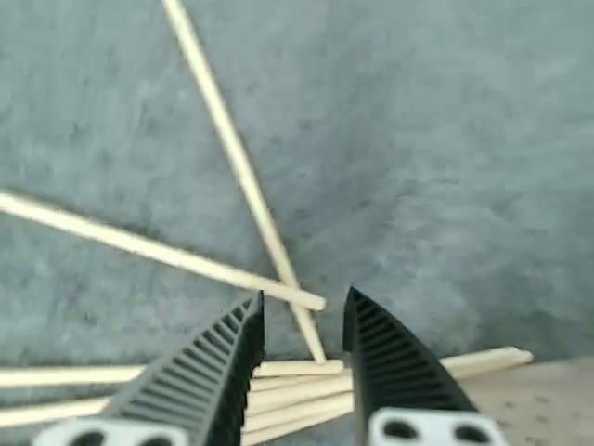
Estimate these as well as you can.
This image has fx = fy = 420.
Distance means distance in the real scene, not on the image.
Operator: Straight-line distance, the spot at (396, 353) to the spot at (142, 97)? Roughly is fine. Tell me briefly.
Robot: Somewhere around 5 inches.
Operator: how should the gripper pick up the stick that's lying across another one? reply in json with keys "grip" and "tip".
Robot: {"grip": "pinch it gently across its thin width", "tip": "lift it straight up so the stick underneath doesn't shift"}
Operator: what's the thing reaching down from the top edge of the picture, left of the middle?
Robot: it's a thin, pale wooden stick, like a chopstick.
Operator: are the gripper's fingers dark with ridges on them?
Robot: yes, they are
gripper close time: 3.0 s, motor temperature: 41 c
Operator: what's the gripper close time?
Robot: the gripper close time is 3.0 s.
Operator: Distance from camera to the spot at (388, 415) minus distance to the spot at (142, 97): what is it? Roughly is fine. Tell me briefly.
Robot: My estimate is -3 inches.
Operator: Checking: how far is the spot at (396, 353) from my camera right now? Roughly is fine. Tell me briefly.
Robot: Close to 4 inches.
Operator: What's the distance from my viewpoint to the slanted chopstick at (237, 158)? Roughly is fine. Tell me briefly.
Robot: The camera is 6 inches from the slanted chopstick at (237, 158).
